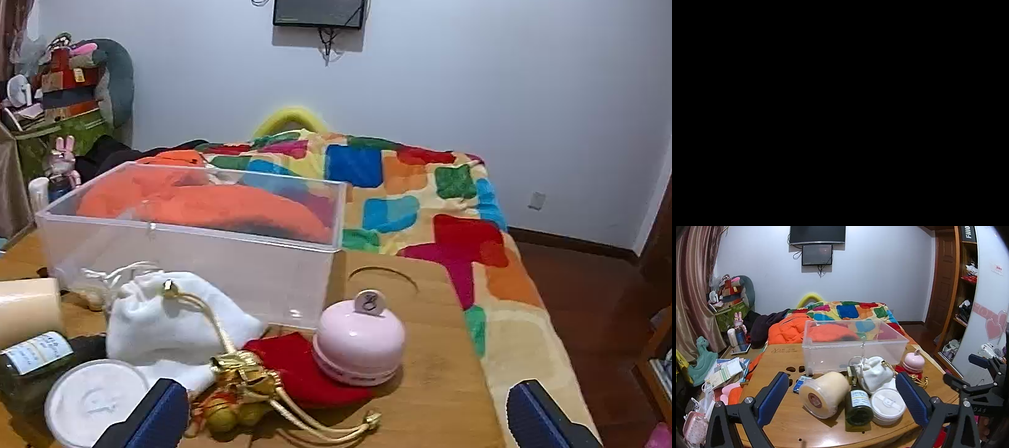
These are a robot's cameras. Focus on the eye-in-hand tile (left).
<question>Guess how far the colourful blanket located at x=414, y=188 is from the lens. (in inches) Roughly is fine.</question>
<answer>32 inches</answer>
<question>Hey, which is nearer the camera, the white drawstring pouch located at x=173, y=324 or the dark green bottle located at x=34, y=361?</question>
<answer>the dark green bottle</answer>
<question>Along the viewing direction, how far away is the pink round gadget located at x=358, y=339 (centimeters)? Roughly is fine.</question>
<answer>23 centimeters</answer>
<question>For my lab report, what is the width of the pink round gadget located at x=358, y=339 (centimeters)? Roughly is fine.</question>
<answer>6 centimeters</answer>
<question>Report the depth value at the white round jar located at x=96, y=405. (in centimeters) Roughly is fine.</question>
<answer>16 centimeters</answer>
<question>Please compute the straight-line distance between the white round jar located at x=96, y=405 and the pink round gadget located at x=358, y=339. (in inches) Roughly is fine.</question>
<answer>6 inches</answer>
